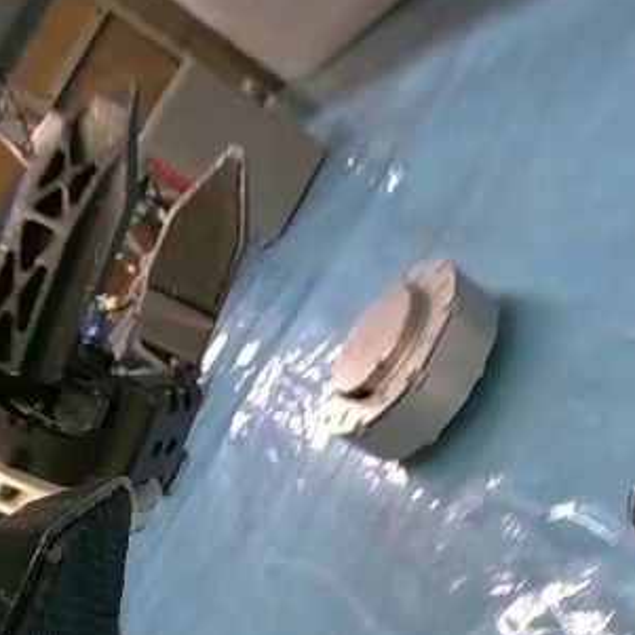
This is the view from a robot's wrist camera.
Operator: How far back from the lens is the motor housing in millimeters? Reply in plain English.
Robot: The camera sees the motor housing at a depth of 347 millimetres.
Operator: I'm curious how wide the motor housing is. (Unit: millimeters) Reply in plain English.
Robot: The physical width of the motor housing comes out to 87 millimetres.
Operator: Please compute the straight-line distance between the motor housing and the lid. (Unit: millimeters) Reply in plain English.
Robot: The estimated distance from the lid to the motor housing is 40 millimetres.
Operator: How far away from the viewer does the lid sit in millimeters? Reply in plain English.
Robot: In this image, the depth of the lid is roughly 378 millimetres.
